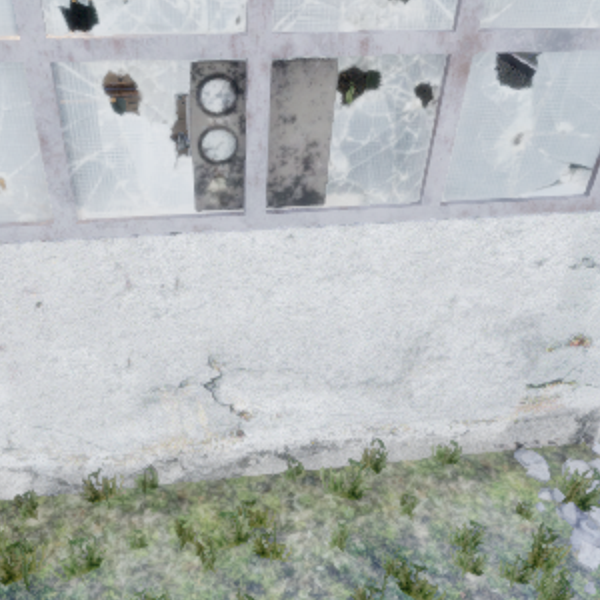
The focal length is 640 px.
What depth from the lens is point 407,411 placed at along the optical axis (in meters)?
6.00

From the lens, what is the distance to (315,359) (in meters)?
5.39

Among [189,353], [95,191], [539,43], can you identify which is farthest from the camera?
[95,191]

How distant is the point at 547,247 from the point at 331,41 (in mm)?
2422

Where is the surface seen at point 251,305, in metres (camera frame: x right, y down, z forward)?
(-0.39, 0.05, 4.93)

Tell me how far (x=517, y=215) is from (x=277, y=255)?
184 centimetres

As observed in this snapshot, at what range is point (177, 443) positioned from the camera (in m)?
5.66

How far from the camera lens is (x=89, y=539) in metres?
5.42

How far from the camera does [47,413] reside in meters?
5.15

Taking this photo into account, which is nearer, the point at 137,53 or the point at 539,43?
the point at 137,53

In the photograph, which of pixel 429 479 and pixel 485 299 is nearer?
pixel 485 299

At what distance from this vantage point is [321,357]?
539 cm

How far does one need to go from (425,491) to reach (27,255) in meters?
4.16

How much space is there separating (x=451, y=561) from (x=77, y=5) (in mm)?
16147

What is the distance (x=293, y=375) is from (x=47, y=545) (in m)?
2.60

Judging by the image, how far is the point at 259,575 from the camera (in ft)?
17.4

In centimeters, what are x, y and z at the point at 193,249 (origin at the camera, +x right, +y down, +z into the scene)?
(-78, -36, 453)

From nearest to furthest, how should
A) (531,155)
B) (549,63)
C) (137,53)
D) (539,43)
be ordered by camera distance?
(137,53) < (539,43) < (531,155) < (549,63)

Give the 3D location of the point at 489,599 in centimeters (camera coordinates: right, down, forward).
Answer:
(152, 245, 531)

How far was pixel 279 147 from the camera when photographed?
4319mm

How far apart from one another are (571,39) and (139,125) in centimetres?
1027

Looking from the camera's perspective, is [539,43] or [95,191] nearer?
[539,43]

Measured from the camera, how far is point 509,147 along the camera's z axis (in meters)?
5.57
